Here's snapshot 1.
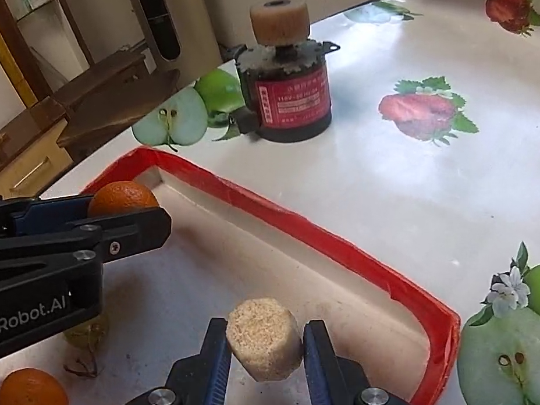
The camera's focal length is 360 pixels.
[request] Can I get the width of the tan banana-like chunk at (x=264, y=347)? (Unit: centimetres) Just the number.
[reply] 2.3
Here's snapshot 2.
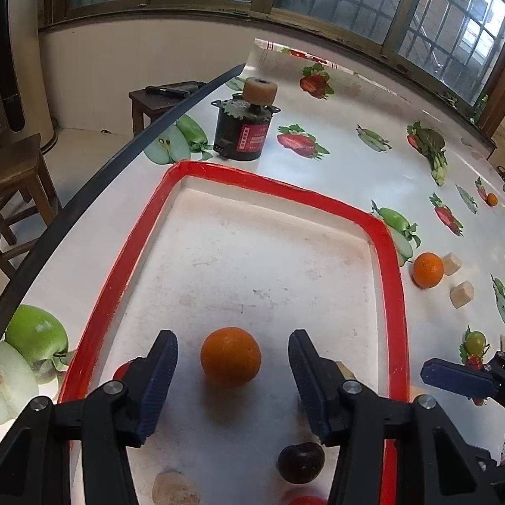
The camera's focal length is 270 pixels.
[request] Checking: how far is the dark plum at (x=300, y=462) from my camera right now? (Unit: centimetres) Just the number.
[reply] 11.4
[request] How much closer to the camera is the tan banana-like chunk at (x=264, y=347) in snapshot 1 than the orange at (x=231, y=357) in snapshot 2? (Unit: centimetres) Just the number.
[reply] 2.5
